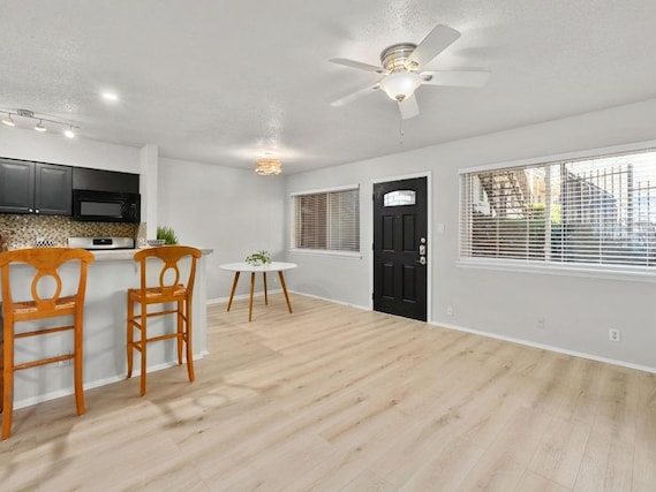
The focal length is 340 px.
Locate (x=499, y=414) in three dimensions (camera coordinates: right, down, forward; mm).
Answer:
(1150, 1134, 2341)

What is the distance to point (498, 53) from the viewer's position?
229cm

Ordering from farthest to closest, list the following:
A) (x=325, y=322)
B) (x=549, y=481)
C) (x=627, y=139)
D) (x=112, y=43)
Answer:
(x=325, y=322), (x=627, y=139), (x=112, y=43), (x=549, y=481)

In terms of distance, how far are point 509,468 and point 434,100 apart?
2764 mm

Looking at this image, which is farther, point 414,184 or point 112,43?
point 414,184

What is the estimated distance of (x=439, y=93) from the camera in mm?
2936

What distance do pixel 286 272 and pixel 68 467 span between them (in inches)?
206

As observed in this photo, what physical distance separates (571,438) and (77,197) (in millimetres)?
5359

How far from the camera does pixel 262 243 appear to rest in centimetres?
645

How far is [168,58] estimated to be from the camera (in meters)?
2.31

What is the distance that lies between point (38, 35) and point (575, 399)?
14.4 ft

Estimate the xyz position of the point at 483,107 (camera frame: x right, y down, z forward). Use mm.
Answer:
(1449, -1294, 3249)

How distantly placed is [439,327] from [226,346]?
264 centimetres

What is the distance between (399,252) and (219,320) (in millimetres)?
2695

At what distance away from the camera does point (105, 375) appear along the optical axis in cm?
262

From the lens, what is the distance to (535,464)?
184 centimetres

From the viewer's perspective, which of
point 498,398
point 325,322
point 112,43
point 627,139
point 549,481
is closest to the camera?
point 549,481

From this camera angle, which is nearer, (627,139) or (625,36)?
(625,36)

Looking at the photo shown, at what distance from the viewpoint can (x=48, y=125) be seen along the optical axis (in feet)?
12.0

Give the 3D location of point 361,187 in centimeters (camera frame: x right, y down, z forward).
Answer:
(52, -94, 547)

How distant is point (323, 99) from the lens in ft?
9.96

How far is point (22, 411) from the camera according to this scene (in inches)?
85.4

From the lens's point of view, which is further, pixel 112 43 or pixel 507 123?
pixel 507 123
